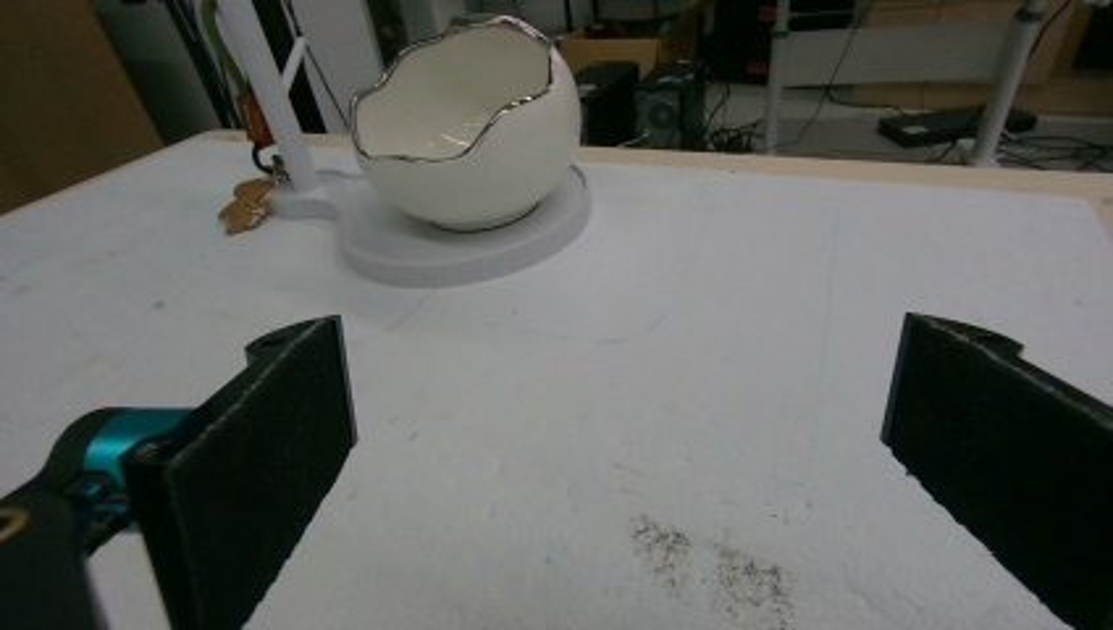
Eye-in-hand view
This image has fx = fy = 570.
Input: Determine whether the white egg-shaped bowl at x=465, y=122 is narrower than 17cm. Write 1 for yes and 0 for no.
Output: 1
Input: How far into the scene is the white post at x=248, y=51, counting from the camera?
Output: That's 37.2cm.
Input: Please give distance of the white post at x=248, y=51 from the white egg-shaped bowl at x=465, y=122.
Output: I get 15.0cm.
